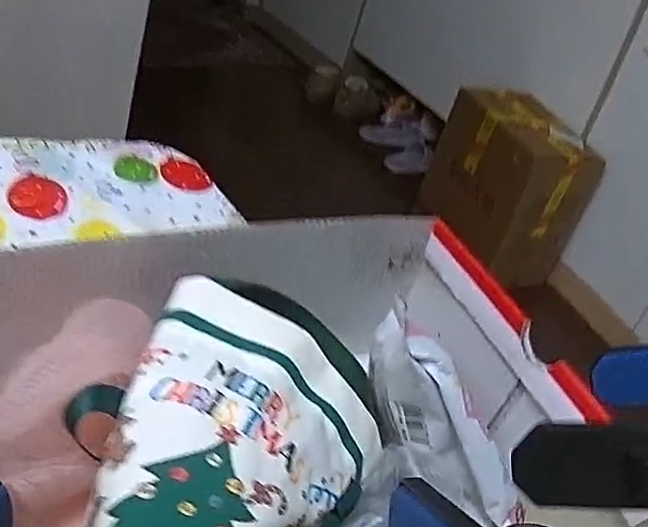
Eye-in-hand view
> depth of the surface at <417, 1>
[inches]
90.2
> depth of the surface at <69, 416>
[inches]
10.1
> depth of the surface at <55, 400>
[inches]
10.1
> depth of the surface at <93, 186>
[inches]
20.5
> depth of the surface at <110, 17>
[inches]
48.2
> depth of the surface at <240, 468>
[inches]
9.5
